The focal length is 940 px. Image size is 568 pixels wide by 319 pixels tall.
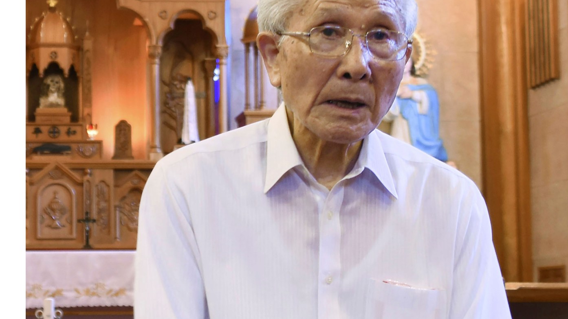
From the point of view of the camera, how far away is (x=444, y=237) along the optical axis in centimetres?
176

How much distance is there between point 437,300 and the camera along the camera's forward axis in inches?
67.3

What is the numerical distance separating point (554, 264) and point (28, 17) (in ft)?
16.1

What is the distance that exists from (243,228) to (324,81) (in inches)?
12.1

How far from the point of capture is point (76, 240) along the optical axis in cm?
690

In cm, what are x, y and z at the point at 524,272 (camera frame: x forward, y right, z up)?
(817, 212, -100)

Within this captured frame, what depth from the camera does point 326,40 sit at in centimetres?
172

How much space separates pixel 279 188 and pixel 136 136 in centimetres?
627

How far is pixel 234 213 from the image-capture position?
1.73 m

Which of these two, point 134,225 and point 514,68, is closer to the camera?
point 134,225

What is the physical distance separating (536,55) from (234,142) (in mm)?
6904

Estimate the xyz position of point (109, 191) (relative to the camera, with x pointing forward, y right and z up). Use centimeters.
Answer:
(707, -131, -24)

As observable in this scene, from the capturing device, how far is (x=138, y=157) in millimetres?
7817

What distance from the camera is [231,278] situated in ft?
5.51

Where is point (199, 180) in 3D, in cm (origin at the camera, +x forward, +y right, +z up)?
(175, -16, -4)

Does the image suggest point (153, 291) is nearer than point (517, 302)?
Yes

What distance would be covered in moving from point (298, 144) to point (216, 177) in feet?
0.57

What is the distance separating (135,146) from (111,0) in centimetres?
124

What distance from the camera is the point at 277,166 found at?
5.70ft

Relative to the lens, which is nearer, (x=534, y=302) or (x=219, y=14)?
(x=534, y=302)

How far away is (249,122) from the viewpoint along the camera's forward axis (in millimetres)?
7517

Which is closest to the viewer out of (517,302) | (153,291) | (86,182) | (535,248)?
(153,291)

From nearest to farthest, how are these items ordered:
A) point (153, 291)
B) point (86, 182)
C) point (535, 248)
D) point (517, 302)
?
1. point (153, 291)
2. point (517, 302)
3. point (86, 182)
4. point (535, 248)
